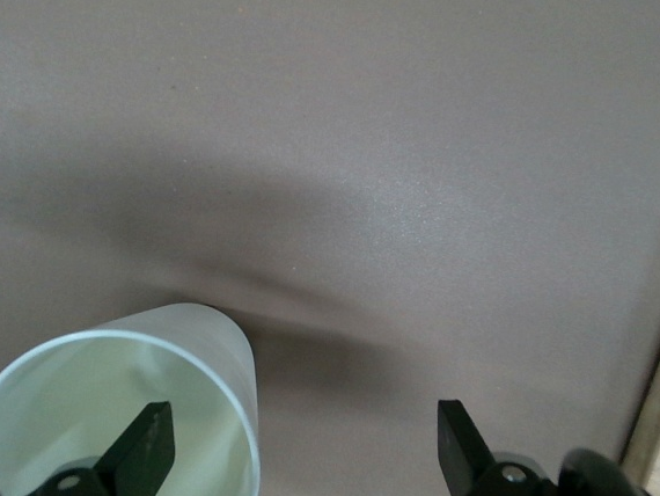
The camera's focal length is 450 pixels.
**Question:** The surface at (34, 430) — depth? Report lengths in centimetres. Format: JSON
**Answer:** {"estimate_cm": 13.5}

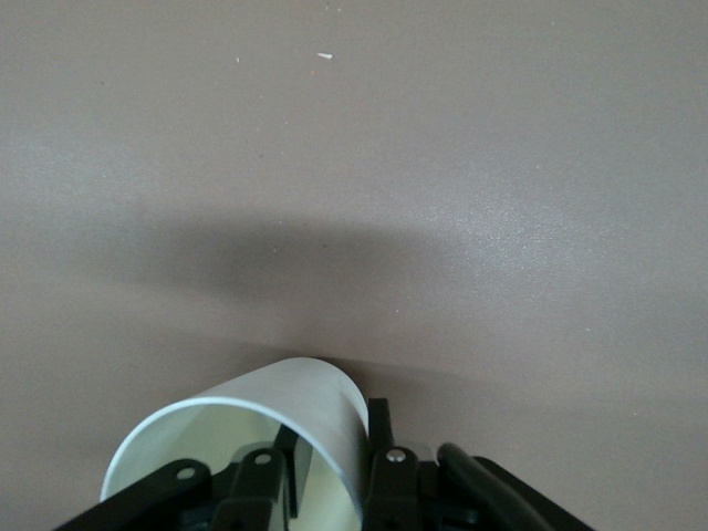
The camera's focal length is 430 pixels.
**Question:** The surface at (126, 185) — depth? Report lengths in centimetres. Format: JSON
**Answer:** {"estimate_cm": 19.4}

